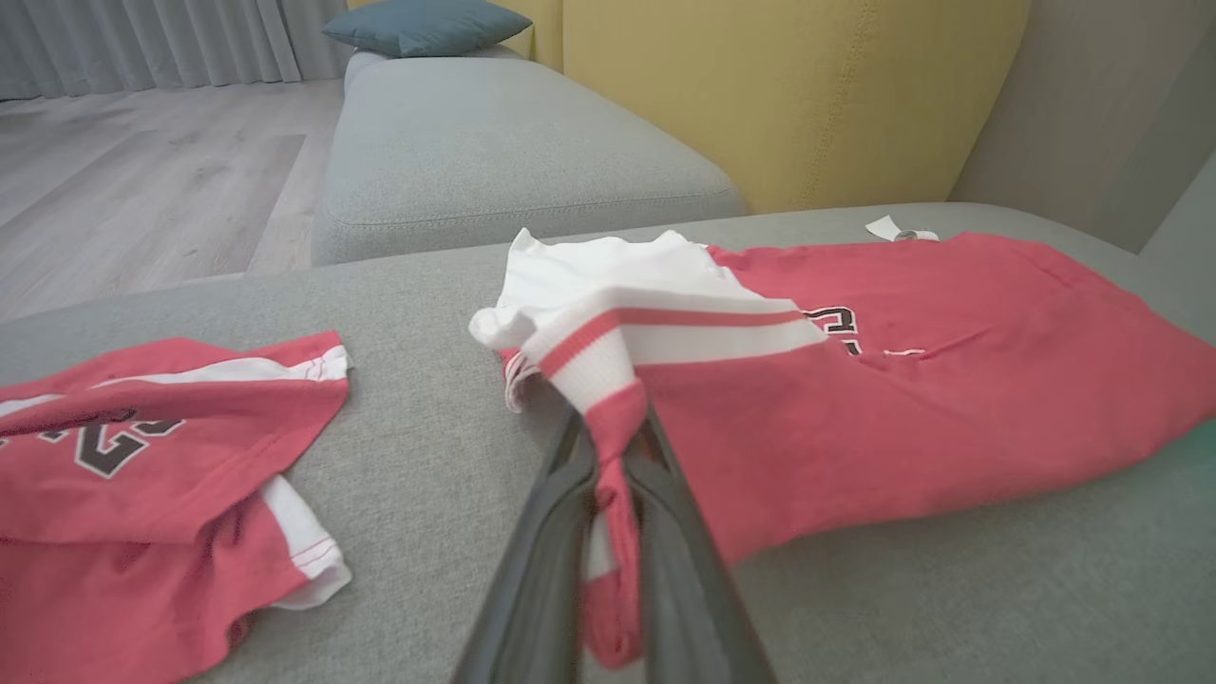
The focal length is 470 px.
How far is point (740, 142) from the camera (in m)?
0.687
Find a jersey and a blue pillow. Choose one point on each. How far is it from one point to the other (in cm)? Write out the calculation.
Jersey: pixel (162, 538), depth ≈ 14.1 cm
Blue pillow: pixel (394, 27), depth ≈ 126.9 cm
Difference across the image ≈ 110.0 cm
Depth difference = 126.9 - 14.1 = 112.8 cm
Distance = sqrt(difference across the image^2 + depth difference^2) = sqrt(110.0^2 + 112.8^2) = 157.6 cm
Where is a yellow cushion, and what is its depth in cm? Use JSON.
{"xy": [829, 93], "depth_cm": 54.8}
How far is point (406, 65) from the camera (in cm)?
111.9
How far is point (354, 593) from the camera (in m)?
0.154
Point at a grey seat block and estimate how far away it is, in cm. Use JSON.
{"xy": [483, 150], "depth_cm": 59.4}
